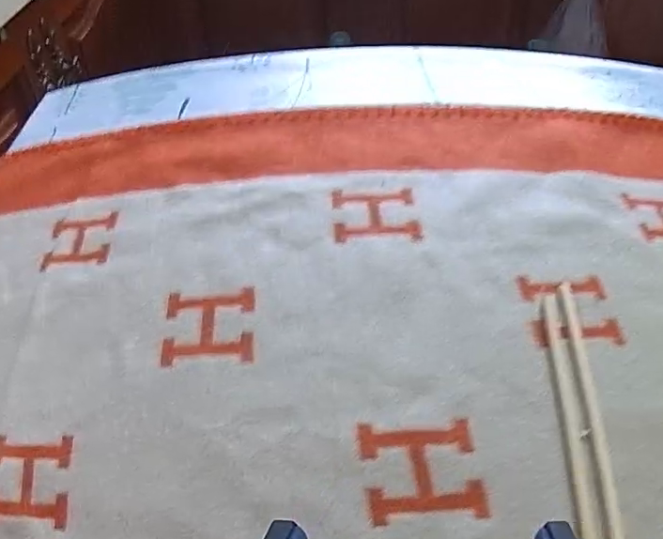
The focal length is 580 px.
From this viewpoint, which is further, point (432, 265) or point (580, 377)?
point (432, 265)

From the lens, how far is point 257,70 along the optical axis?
455 mm

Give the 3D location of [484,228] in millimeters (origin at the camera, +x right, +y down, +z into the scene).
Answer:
(81, -23, 306)

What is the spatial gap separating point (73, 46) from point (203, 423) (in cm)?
62.8

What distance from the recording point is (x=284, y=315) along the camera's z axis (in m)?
0.273

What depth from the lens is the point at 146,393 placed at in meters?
0.249

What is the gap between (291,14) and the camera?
970mm

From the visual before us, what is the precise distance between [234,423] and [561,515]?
0.458ft

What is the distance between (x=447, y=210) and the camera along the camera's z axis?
0.317 metres

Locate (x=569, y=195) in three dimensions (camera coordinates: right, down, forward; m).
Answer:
(0.140, -0.048, 0.324)

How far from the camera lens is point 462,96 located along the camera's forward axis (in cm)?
41.1

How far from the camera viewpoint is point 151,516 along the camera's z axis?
210mm

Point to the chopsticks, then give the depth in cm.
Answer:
(579, 426), 22.2 cm

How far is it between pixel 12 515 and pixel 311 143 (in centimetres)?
27.4

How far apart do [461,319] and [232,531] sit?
140 millimetres

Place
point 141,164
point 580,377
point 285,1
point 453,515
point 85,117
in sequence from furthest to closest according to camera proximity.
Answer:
1. point 285,1
2. point 85,117
3. point 141,164
4. point 580,377
5. point 453,515

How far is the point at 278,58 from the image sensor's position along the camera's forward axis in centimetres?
46.8

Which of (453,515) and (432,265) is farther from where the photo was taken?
(432,265)
